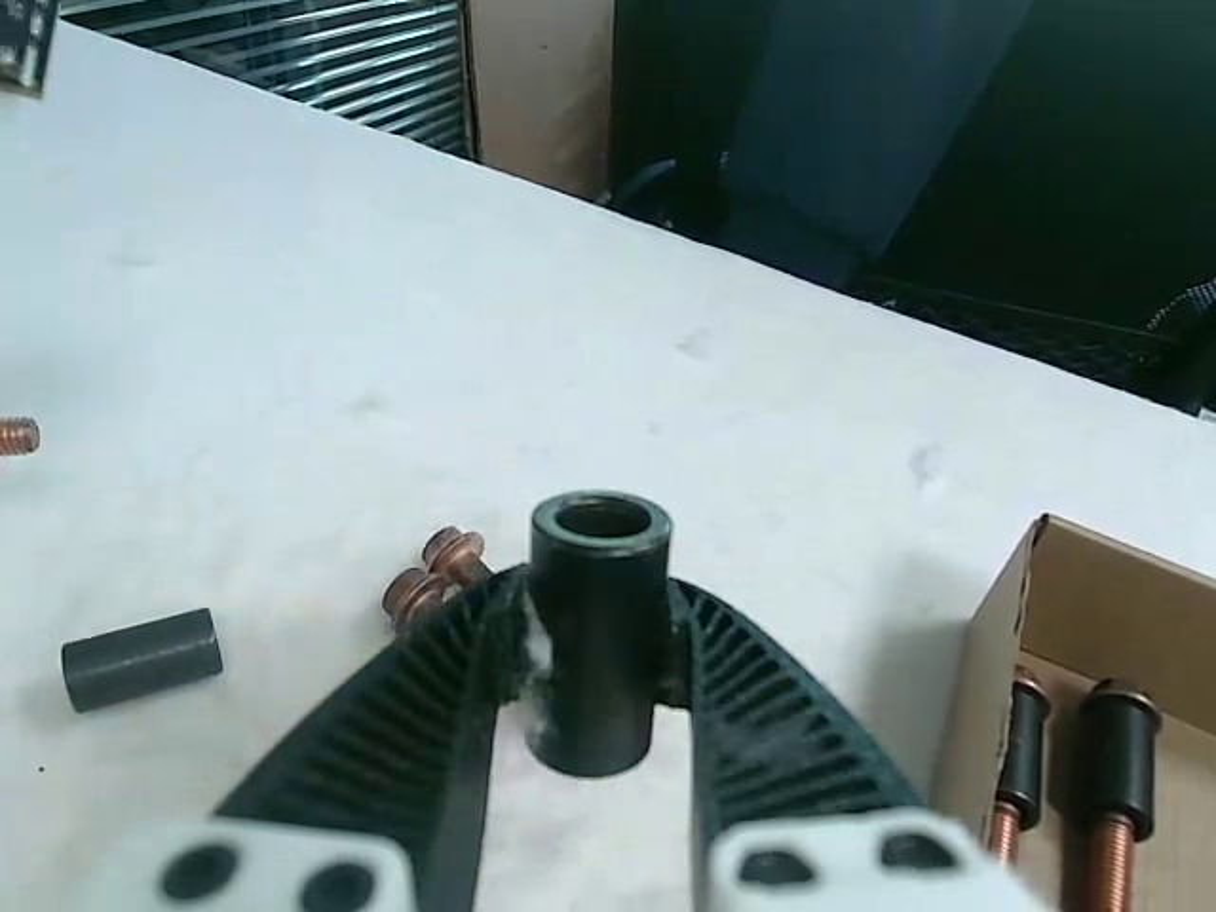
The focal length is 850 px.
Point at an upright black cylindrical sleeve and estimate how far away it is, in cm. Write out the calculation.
Location: (599, 551)
Endpoints: (591, 778), (603, 491)
Size in pixels = √((603 - 591)² + (778 - 491)²) = 287 px
Physical size ≈ 4.3 cm
Distance = focal length · physical size / size in pixels = 850 · 4.3 / 287 = 12.7 cm
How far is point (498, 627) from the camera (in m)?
0.12
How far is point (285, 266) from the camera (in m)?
0.39
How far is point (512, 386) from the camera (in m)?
0.35
